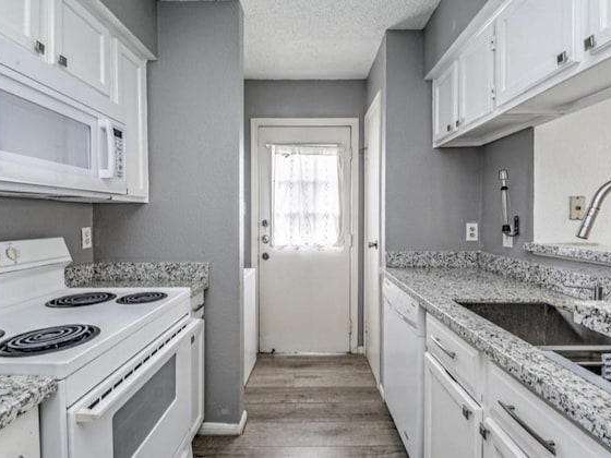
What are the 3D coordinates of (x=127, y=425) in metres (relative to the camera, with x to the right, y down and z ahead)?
(-0.56, 0.62, 1.15)

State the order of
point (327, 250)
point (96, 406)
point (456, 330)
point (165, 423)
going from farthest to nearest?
point (327, 250)
point (165, 423)
point (456, 330)
point (96, 406)

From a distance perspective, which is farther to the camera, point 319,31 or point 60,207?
point 319,31

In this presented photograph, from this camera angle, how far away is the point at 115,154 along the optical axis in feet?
5.34

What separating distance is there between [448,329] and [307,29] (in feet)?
6.84

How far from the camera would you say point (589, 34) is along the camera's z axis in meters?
1.06

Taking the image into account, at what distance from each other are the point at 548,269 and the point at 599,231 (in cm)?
26

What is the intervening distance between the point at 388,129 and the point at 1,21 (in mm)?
1978

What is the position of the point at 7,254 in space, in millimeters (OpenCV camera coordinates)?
(-1139, 98, 1401)

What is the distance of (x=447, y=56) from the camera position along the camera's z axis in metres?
2.04

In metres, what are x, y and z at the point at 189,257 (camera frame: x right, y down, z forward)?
(-0.67, 0.17, 2.13)

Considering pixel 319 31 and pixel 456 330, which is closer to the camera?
pixel 456 330

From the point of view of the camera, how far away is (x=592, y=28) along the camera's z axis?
41.4 inches

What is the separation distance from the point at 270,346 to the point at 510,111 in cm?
266

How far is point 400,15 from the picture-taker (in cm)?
227

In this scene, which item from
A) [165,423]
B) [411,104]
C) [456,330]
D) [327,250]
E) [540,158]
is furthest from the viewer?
[327,250]

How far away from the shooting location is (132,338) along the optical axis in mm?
1211

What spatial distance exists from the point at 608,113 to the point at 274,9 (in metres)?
1.79

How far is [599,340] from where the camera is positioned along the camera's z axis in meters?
1.21

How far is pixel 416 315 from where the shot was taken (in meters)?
1.64

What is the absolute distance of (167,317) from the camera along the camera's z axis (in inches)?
59.3

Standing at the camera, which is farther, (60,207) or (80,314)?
(60,207)

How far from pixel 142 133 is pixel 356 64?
1816 mm
